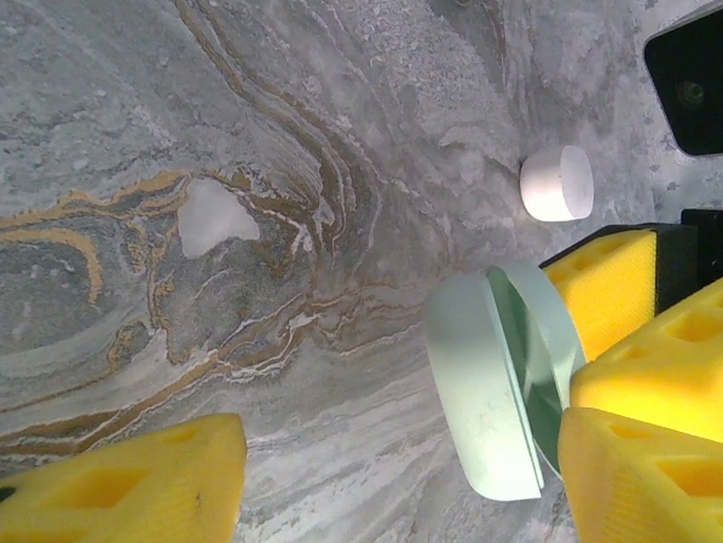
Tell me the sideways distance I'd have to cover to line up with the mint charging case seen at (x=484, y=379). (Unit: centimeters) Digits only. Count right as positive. 1.9
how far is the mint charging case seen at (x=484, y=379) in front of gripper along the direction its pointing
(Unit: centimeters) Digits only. 1.4
